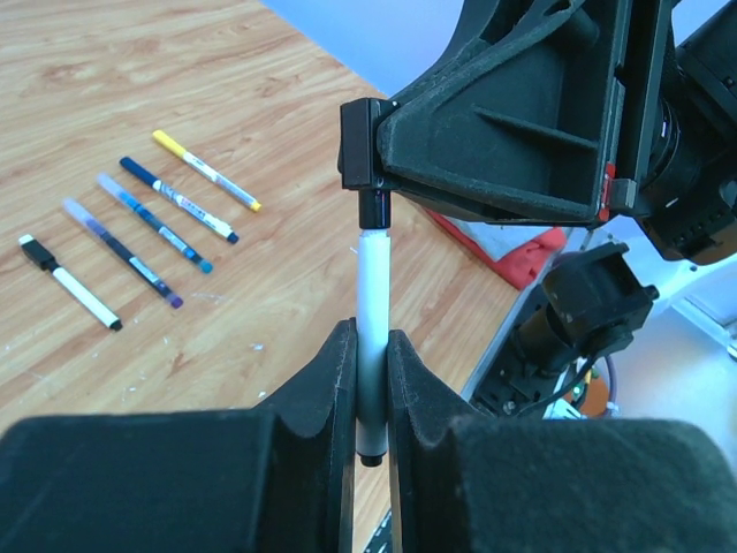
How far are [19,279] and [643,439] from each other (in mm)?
441

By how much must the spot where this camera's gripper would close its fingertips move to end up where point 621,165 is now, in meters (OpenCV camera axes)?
(0.087, -0.059, 0.008)

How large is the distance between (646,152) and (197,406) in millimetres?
333

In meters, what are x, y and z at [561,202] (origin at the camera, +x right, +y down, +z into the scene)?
(0.058, -0.024, 0.140)

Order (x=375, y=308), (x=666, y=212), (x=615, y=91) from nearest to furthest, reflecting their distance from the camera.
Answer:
(x=375, y=308), (x=615, y=91), (x=666, y=212)

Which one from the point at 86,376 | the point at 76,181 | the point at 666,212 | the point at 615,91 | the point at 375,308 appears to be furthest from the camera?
the point at 76,181

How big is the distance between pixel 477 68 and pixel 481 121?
0.014 m

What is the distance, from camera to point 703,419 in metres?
0.537

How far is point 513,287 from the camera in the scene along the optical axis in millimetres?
551

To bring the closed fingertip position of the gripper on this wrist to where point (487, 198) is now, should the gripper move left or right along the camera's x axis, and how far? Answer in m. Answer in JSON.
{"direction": "right", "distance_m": 0.034}

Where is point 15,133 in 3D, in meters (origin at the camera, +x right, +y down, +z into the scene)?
(-0.348, -0.142, 0.429)

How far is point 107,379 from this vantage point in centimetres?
33.5

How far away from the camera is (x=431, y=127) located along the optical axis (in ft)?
0.387

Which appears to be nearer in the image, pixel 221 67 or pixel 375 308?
pixel 375 308

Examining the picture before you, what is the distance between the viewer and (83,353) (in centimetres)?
33.9

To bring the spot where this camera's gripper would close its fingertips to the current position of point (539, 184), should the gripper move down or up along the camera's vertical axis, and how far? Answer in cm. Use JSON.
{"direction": "up", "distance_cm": 5.1}

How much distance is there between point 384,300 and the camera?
0.409 ft

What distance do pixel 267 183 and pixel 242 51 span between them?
0.860 feet

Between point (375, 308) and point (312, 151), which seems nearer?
point (375, 308)

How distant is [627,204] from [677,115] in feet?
0.290

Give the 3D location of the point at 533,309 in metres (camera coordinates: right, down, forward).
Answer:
(0.186, 0.034, 0.529)

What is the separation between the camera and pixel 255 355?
386 millimetres

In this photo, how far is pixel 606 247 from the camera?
0.390 metres

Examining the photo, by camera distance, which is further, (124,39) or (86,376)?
(124,39)

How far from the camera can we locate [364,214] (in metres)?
0.122

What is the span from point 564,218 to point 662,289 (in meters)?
0.282

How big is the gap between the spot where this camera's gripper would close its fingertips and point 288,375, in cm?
25.7
